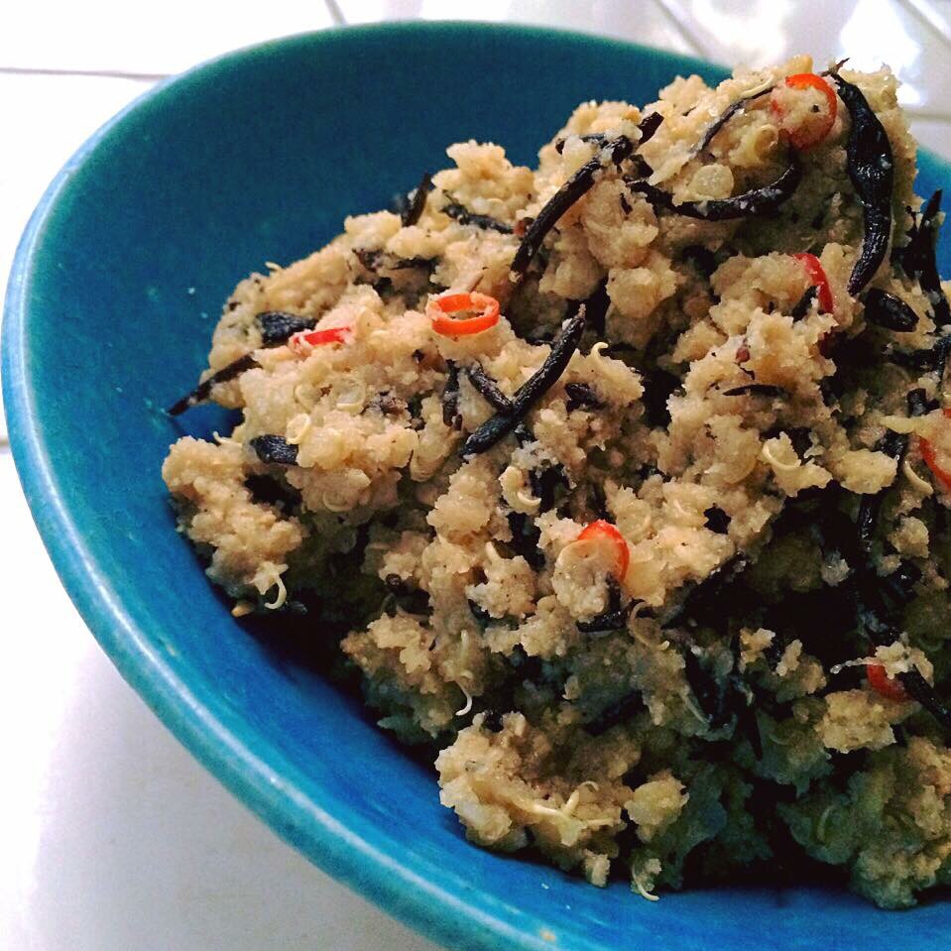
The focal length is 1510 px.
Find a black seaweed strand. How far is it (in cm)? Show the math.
Position in the image: (868, 180)
Endpoints: (858, 87), (874, 276)
Apparent size = sqrt((874 - 858)^2 + (276 - 87)^2) = 190 px
Actual size ≈ 2.2 cm
Depth = focal length * actual size / apparent size = 1510 * 2.2 / 190 = 17.5 cm
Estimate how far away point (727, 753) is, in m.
0.175
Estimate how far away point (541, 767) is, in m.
0.173
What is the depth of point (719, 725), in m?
0.169
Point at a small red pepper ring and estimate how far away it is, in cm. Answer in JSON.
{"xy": [811, 127], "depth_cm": 17.8}
